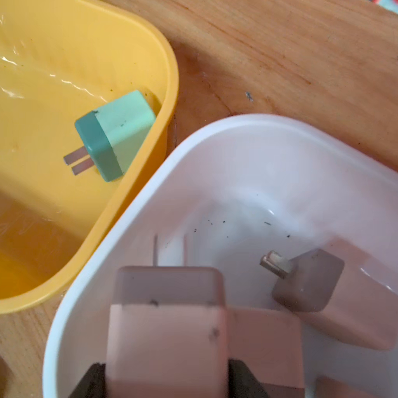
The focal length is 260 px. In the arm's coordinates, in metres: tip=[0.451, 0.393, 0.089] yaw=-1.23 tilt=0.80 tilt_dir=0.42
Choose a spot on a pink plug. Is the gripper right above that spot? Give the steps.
Pink plug: pixel (167, 343)
Spot straight below the gripper: (167, 376)
Error right in the image ≈ 0.001 m
Error up in the image ≈ 0.011 m
Image right, in the arm's axes = (cos(yaw), sin(yaw)) = (cos(-1.23), sin(-1.23)) = (0.334, -0.942)
Image up, in the arm's axes = (-sin(yaw), cos(yaw)) = (0.942, 0.334)
Move = error right · image right + error up · image up = 0.001 · (0.334, -0.942) + 0.011 · (0.942, 0.334) = (0.011, 0.003) m
Target = tip + move = (0.451, 0.393) + (0.011, 0.003) = (0.462, 0.396) m
Distance to move = √(0.011² + 0.003²) = 0.011 m
Lined up (within 0.02 m)? 0.011 < 0.02, so yes
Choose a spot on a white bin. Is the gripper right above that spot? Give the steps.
White bin: pixel (205, 181)
Spot straight below the gripper: (167, 376)
Error right in the image ≈ 0.018 m
Error up in the image ≈ 0.091 m
Image right, in the arm's axes = (cos(yaw), sin(yaw)) = (cos(-1.23), sin(-1.23)) = (0.334, -0.942)
Image up, in the arm's axes = (-sin(yaw), cos(yaw)) = (0.942, 0.334)
Move = error right · image right + error up · image up = 0.018 · (0.334, -0.942) + 0.091 · (0.942, 0.334) = (0.092, 0.013) m
Target = tip + move = (0.451, 0.393) + (0.092, 0.013) = (0.543, 0.406) m
Distance to move = √(0.092² + 0.013²) = 0.093 m
Lined up (within 0.02 m)? 0.093 ≥ 0.02, so no
